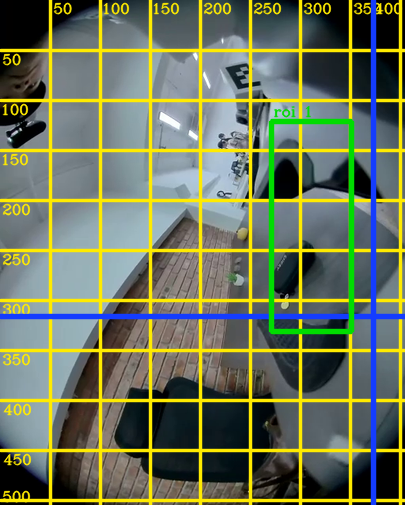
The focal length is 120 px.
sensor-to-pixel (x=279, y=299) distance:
0.33m
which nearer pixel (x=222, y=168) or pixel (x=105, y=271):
Pixel (x=105, y=271)
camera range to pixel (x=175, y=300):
0.74m
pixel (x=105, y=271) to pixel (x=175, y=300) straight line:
0.49m
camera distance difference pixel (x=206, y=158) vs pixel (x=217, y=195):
1.90m
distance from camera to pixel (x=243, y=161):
2.78m
